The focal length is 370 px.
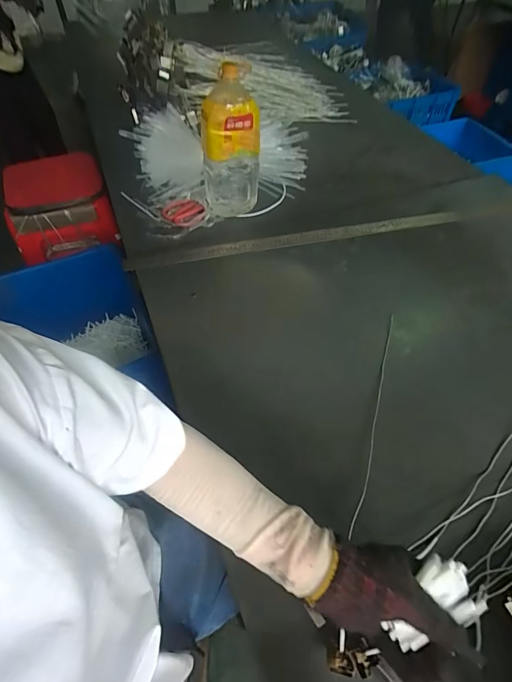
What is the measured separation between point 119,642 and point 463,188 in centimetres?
116.9

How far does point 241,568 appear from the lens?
0.464 m

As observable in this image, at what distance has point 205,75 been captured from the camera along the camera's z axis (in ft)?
3.170

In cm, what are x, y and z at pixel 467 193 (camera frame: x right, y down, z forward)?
(55.3, -38.6, 96.9)

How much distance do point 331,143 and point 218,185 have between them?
24.08 inches

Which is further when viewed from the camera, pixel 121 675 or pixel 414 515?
pixel 414 515

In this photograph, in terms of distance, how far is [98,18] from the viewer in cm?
118.2

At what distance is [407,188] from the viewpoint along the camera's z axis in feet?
3.244

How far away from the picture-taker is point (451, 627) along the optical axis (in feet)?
1.105

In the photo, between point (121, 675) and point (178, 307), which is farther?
point (178, 307)

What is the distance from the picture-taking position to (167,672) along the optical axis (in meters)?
0.358

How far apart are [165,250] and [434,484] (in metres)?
0.655

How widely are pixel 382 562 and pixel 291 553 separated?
0.276 ft

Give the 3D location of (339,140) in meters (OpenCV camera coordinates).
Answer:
(0.274, -0.665, 1.222)

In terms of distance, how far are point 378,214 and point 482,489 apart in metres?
0.721

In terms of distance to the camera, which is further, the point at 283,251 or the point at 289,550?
the point at 283,251

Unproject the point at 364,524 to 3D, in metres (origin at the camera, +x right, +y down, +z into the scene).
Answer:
(0.147, 0.248, 0.500)

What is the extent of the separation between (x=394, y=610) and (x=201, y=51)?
1.267 metres

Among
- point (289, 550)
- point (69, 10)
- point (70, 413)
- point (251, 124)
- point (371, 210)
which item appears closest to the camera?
point (70, 413)

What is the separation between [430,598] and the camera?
34.0 cm

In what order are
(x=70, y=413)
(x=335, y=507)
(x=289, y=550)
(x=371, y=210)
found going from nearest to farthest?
(x=70, y=413)
(x=289, y=550)
(x=335, y=507)
(x=371, y=210)

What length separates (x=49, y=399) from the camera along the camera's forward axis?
0.866ft

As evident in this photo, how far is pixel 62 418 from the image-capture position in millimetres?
269
